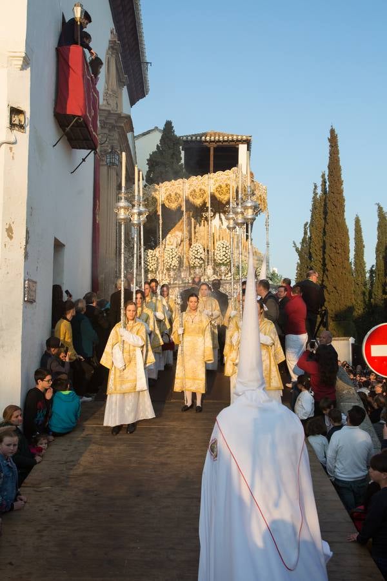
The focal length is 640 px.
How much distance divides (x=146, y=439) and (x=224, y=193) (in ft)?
42.6

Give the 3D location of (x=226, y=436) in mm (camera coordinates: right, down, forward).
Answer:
(196, 862, 3777)

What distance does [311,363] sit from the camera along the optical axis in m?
8.77

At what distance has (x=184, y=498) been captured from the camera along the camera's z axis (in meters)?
6.27

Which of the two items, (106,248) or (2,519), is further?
(106,248)

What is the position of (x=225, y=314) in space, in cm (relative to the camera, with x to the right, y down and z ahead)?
(67, 51, 1347)

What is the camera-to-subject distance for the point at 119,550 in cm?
523

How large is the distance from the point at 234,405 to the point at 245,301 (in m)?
0.77

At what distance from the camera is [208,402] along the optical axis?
10.2 meters

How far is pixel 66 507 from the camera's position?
6074 millimetres

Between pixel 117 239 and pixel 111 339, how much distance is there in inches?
405

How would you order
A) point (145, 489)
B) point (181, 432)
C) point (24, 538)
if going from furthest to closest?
point (181, 432) > point (145, 489) > point (24, 538)

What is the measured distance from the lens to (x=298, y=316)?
436 inches

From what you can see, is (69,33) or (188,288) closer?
(69,33)

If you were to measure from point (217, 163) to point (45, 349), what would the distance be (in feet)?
67.3

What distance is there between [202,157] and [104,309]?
17.4 meters

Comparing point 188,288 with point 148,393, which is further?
point 188,288

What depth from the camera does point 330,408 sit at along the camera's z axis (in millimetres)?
7844

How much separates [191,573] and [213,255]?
48.4 feet

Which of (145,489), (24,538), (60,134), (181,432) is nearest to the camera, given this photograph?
(24,538)

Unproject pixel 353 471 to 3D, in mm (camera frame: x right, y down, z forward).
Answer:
(1595, 1801, 6375)

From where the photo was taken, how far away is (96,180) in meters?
15.5

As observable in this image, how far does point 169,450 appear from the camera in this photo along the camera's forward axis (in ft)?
25.2
